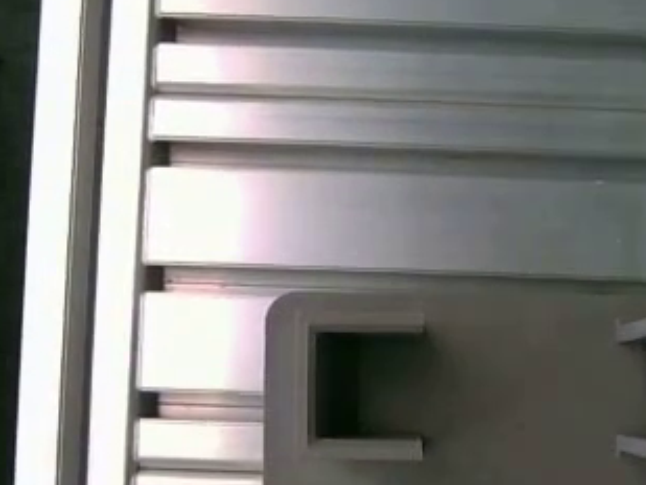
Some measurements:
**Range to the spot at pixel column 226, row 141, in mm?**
273

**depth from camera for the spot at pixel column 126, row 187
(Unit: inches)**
10.7

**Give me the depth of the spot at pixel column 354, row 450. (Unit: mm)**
210

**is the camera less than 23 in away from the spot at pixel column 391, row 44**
yes

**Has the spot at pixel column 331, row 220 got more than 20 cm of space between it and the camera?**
yes

